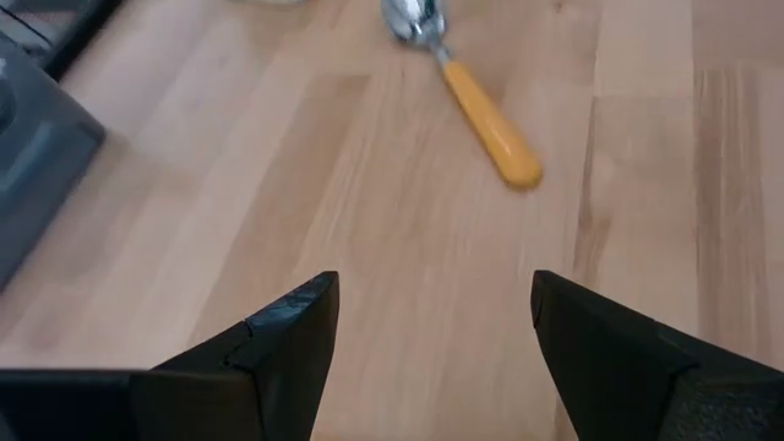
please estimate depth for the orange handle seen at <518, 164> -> 19.9 cm
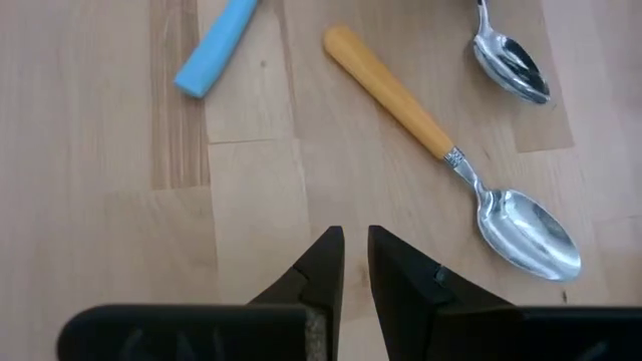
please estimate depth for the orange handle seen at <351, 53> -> 17.9 cm
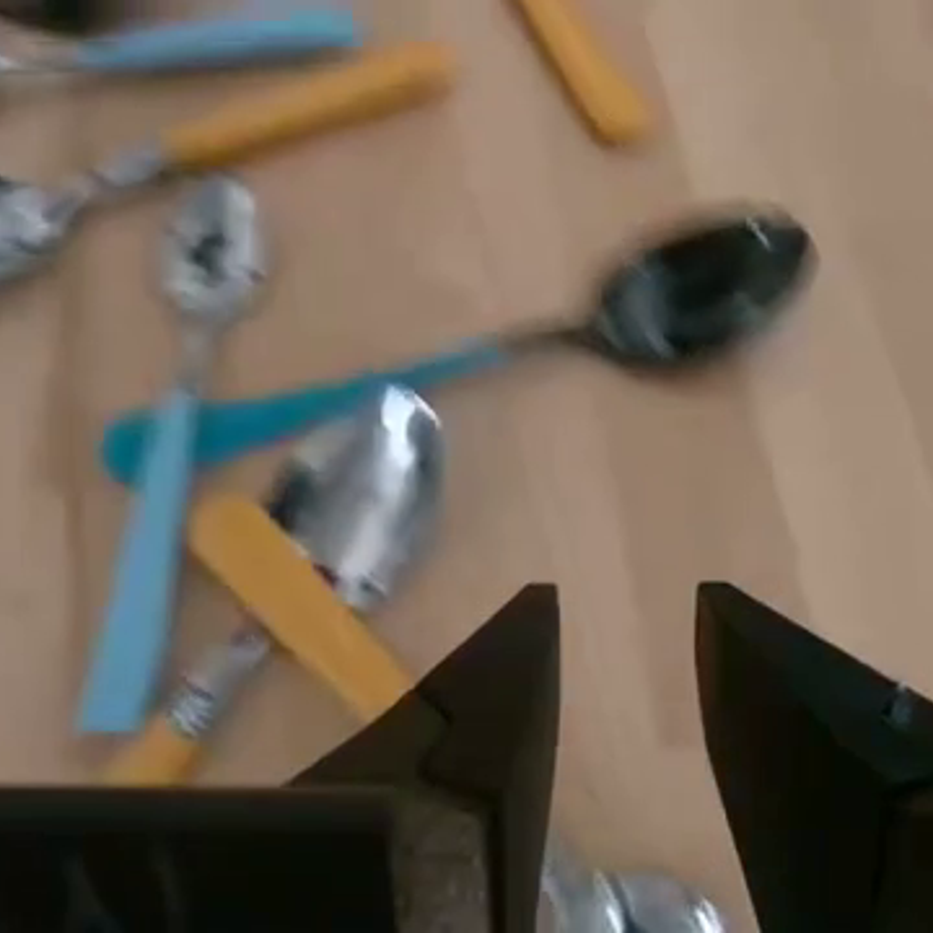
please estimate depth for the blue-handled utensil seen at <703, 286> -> 23.1 cm
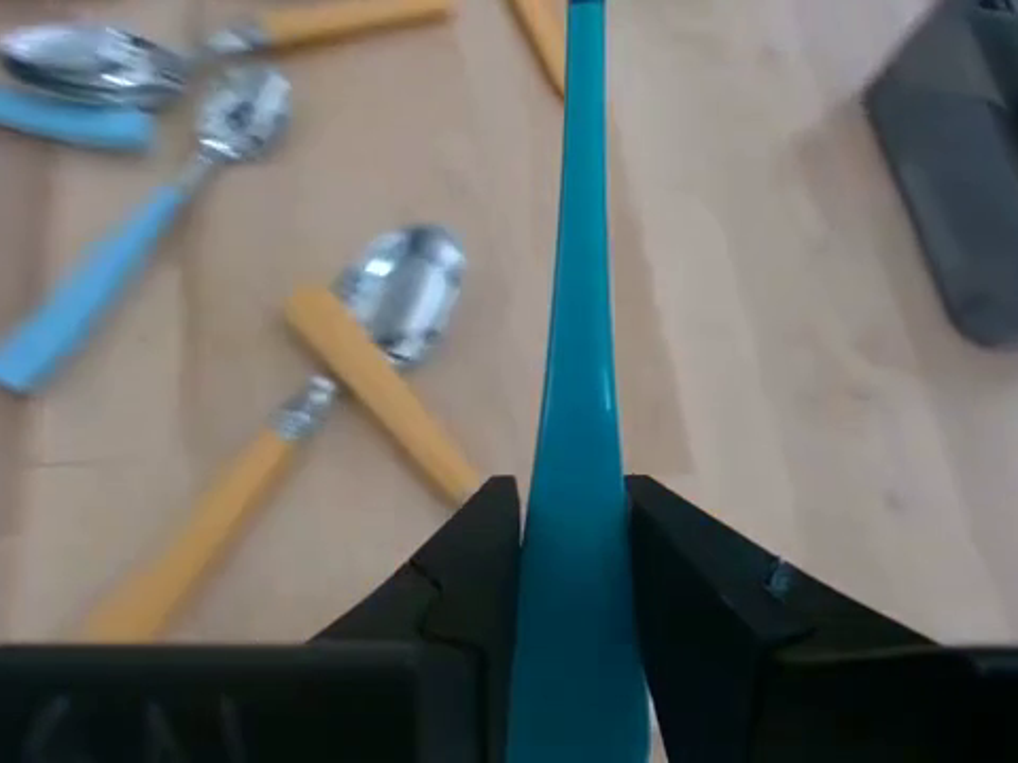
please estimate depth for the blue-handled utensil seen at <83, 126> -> 24.4 cm
